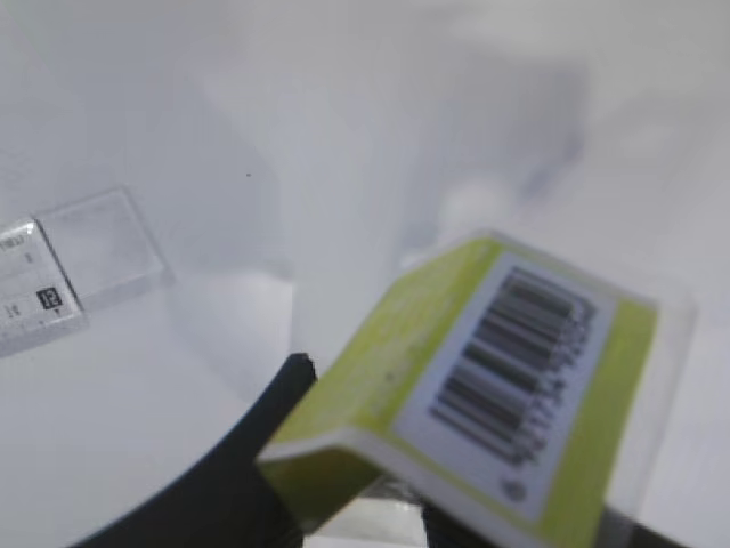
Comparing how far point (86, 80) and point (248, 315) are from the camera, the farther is point (248, 315).
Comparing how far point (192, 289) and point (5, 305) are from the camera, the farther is point (192, 289).
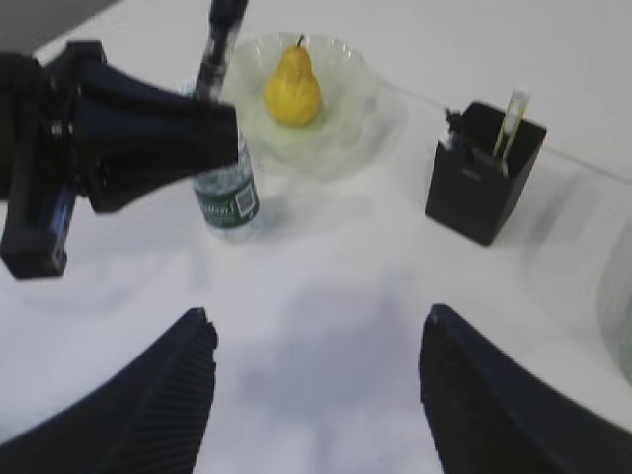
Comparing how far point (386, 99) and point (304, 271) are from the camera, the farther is point (386, 99).
